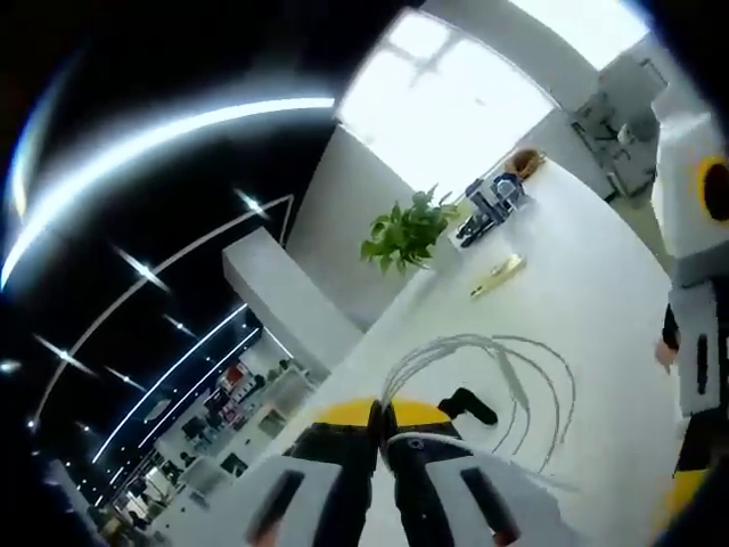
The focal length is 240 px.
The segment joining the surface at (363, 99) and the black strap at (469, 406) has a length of 2.73 m.
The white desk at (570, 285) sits 0.25 m from the camera.
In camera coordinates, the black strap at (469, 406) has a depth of 0.22 m.
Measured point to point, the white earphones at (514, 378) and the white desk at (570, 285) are 0.15 m apart.
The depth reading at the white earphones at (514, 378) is 0.22 m.
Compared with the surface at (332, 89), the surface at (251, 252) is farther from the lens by 0.84 m.
